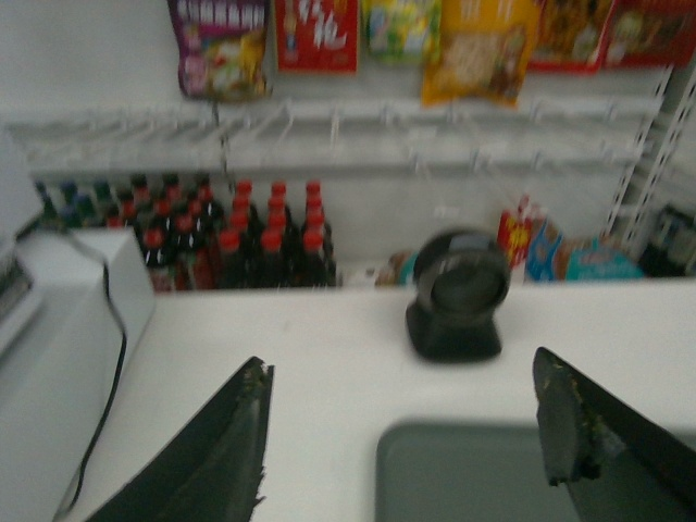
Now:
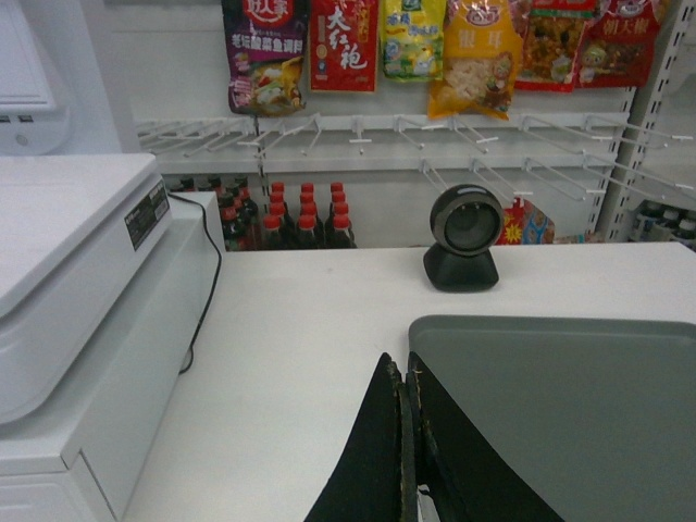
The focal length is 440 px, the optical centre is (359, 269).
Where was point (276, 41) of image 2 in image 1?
[232, 10]
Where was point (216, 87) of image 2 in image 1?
[164, 67]
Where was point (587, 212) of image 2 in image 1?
[604, 212]
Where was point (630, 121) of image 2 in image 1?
[662, 108]
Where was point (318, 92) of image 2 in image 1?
[287, 74]
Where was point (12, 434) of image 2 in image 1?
out of view
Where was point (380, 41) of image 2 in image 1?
[362, 10]
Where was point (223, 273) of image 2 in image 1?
[151, 332]
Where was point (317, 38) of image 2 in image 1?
[283, 6]
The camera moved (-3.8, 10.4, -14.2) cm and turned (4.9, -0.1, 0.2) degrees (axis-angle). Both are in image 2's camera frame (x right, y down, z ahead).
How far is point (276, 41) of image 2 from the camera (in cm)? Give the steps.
Match in image 1: (232, 10)
Lens distortion: small
Corrected for the turn = (232, 10) rotated by (-4.9, 0.1, -0.2) degrees = (238, 59)
Shift in x = 238 - 276 = -38 px
Pixels from centre = 238 - 359 = -121 px
Depth = (focal length · move right - pixels from centre · move ahead) / shift = (440 · (-3.8) - (-121) · (-14.2)) / (-38) = (-1672 - 1718.2) / (-38) = -3390.2 / (-38) = 89.2 cm
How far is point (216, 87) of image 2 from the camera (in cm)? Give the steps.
Match in image 1: (164, 67)
Lens distortion: small
Corrected for the turn = (164, 67) rotated by (-4.9, 0.1, -0.2) degrees = (171, 112)
Shift in x = 171 - 216 = -45 px
Pixels from centre = 171 - 359 = -188 px
Depth = (focal length · move right - pixels from centre · move ahead) / shift = (440 · (-3.8) - (-188) · (-14.2)) / (-45) = (-1672 - 2669.6) / (-45) = -4341.6 / (-45) = 96.5 cm
